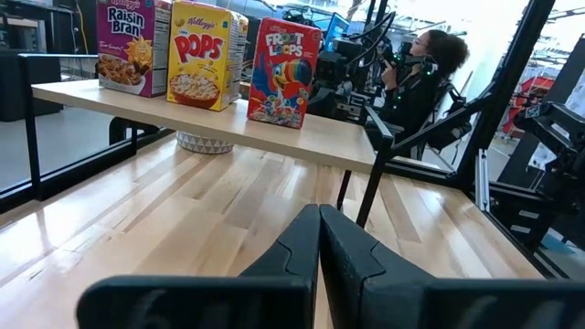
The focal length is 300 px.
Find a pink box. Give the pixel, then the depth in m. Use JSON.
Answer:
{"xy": [132, 41], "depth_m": 0.365}

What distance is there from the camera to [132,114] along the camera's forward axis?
0.329m

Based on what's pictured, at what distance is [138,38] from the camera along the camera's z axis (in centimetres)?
36.4

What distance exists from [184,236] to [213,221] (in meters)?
0.051

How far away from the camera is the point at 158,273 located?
12.32 inches

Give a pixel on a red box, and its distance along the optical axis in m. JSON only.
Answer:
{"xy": [284, 70], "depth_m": 0.370}

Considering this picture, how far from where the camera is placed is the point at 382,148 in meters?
0.314

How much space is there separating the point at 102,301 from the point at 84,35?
4982 millimetres

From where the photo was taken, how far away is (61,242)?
325 mm

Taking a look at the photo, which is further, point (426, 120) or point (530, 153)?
point (530, 153)

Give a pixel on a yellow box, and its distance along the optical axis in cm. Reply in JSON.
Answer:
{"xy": [206, 53], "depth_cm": 36.7}

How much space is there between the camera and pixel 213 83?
378 millimetres

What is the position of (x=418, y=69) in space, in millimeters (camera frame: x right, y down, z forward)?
(754, -592, 1799)

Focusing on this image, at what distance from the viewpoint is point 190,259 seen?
342mm

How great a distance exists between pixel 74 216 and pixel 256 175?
308mm

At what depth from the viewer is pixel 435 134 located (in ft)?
2.392

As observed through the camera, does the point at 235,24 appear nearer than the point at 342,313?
No

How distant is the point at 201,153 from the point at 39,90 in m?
0.329

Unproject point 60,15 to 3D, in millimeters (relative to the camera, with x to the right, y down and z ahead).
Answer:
(-2756, -1789, 3452)

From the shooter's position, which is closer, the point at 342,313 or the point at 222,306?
the point at 222,306
